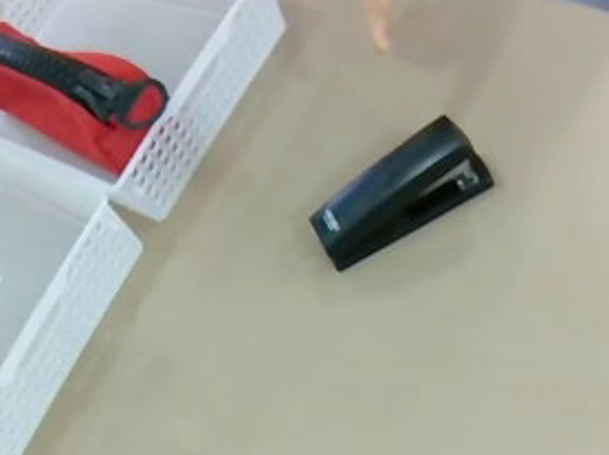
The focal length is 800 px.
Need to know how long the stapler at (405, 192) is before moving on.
11.0 cm.

